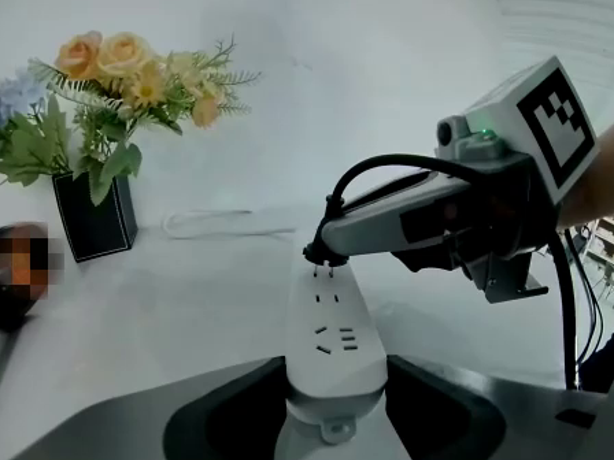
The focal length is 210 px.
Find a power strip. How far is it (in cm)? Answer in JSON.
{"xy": [335, 329], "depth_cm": 10.6}
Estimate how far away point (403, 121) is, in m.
0.598
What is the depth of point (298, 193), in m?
0.473
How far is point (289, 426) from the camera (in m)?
0.092
